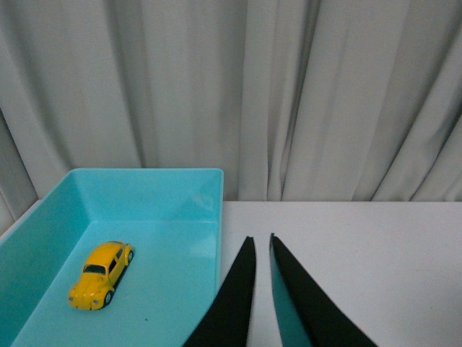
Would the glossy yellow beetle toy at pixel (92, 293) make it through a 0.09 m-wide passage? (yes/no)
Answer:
yes
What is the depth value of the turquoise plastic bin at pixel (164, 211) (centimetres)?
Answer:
~49.1 cm
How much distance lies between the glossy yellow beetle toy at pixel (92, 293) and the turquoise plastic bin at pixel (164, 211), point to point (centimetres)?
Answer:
~17.5 cm
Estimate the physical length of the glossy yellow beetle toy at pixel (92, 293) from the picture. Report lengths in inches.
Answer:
~3.6 in
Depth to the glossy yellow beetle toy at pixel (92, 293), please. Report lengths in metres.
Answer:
~0.347 m
